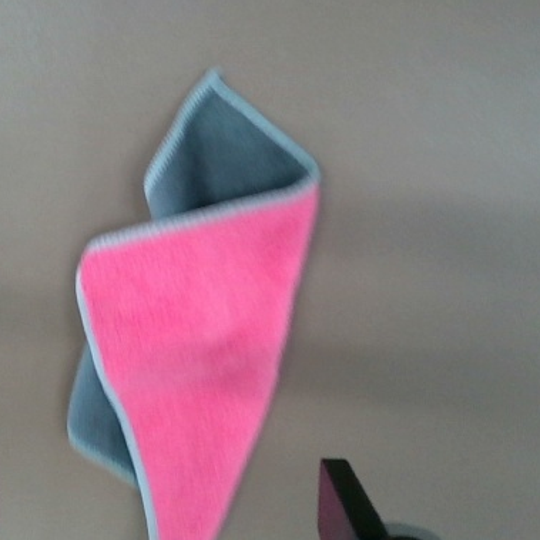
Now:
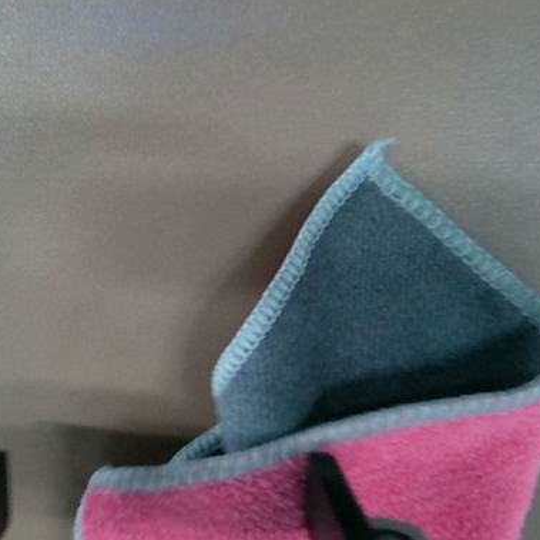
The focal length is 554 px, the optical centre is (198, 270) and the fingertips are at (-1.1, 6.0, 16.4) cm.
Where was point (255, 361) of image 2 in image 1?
[164, 177]
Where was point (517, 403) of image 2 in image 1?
[286, 199]
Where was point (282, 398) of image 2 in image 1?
[178, 198]
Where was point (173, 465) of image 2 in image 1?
[126, 231]
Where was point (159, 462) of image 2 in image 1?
[120, 230]
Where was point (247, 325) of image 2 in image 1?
[158, 157]
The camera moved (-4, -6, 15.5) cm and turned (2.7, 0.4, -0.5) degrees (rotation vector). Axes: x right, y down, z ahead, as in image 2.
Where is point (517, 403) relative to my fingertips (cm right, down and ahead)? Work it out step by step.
Match in image 1: (286, 199)
Lens distortion: small
Without the rotation = (286, 199) rotated by (-2.7, -0.4, 0.5) degrees = (282, 226)
Shift in x = 282 − 517 = -235 px
Pixels from centre = 282 − 198 = 84 px
Depth = (focal length × move right − pixels from centre × move ahead) / shift = (554 × (-4) − 84 × 15.5) / (-235) = (-2216 − 1302) / (-235) = -3518 / (-235) = 15.0 cm
Right of the camera = (x − centre x) × depth / focal length = (517 − 198) × 15.0 / 554 = 8.6 cm
Down from the camera = (y − centre y) × depth / focal length = (403 − 270) × 15.0 / 554 = 3.6 cm
Offset = (right, down, depth) − fingertips = (8.6, 3.6, 15.0) − (-1.1, 6.0, 16.4) = (9.7, -2.4, -1.4) cm
If I closed now, would that point be between the fingertips? no
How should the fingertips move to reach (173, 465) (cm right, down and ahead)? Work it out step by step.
Match in image 1: (126, 231)
Lens distortion: small
Without the rotation = (126, 231) rotated by (-2.7, -0.4, 0.5) degrees = (122, 257)
Shift in y = 257 − 465 = -208 px
Pixels from centre = 257 − 270 = -13 px
Depth = (focal length × move down − pixels from centre × move ahead) / shift = (554 × (-6) − (-13) × 15.5) / (-208) = (-3324 − (-201.5)) / (-208) = -3122.5 / (-208) = 15.0 cm
Right of the camera = (x − centre x) × depth / focal length = (173 − 198) × 15.0 / 554 = -0.7 cm
Down from the camera = (y − centre y) × depth / focal length = (465 − 270) × 15.0 / 554 = 5.3 cm
Offset = (right, down, depth) − fingertips = (-0.7, 5.3, 15.0) − (-1.1, 6.0, 16.4) = (0.4, -0.7, -1.4) cm
If I closed now, would that point be between the fingertips? yes
